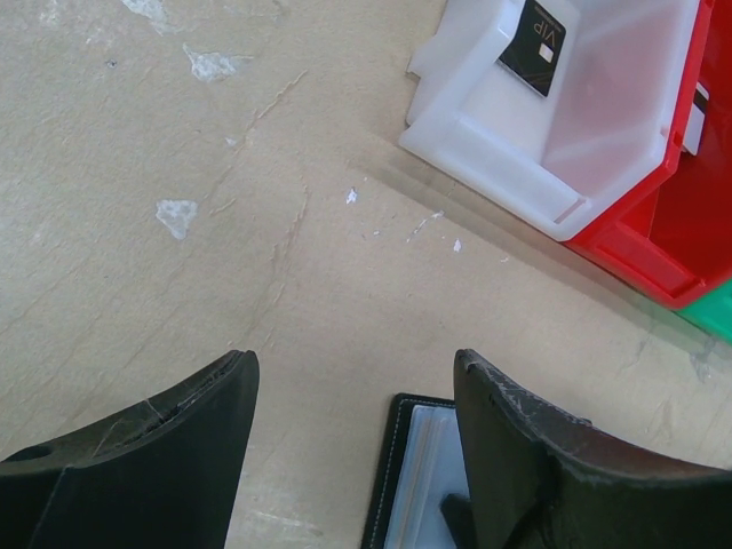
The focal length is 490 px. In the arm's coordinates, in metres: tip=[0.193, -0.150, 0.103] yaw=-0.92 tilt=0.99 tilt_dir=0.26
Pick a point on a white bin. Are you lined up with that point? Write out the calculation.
White bin: pixel (551, 153)
Spot straight below the gripper: (262, 342)
Gap right in the image ~ 0.182 m
Gap up in the image ~ 0.114 m
Image right, in the arm's axes = (cos(yaw), sin(yaw)) = (cos(-0.92), sin(-0.92)) = (0.606, -0.796)
Image up, in the arm's axes = (-sin(yaw), cos(yaw)) = (0.796, 0.606)
Move = gap right * image right + gap up * image up = 0.182 * (0.606, -0.796) + 0.114 * (0.796, 0.606) = (0.201, -0.076) m
Target = tip + move = (0.193, -0.150) + (0.201, -0.076) = (0.394, -0.226) m
Length of the move = sqrt(0.201**2 + (-0.076)**2) = 0.215 m
Lined up (within 0.02 m)? 0.215 >= 0.02, so no
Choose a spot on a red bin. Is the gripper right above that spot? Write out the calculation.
Red bin: pixel (683, 233)
Spot straight below the gripper: (262, 342)
Gap right in the image ~ 0.293 m
Gap up in the image ~ 0.069 m
Image right, in the arm's axes = (cos(yaw), sin(yaw)) = (cos(-0.92), sin(-0.92)) = (0.606, -0.796)
Image up, in the arm's axes = (-sin(yaw), cos(yaw)) = (0.796, 0.606)
Move = gap right * image right + gap up * image up = 0.293 * (0.606, -0.796) + 0.069 * (0.796, 0.606) = (0.232, -0.191) m
Target = tip + move = (0.193, -0.150) + (0.232, -0.191) = (0.425, -0.341) m
Length of the move = sqrt(0.232**2 + (-0.191)**2) = 0.301 m
Lined up (within 0.02 m)? 0.301 >= 0.02, so no
